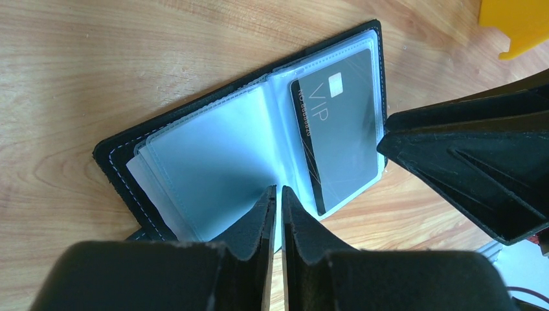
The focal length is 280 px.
Where would the card holder located at (x=188, y=165) land, top or bottom, once the image is given a quarter-turn counterclockwise?

bottom

If someone blew on the card holder located at (x=188, y=165) from the side facing the middle of the photo, which way would it drift in the image, left or right?

left

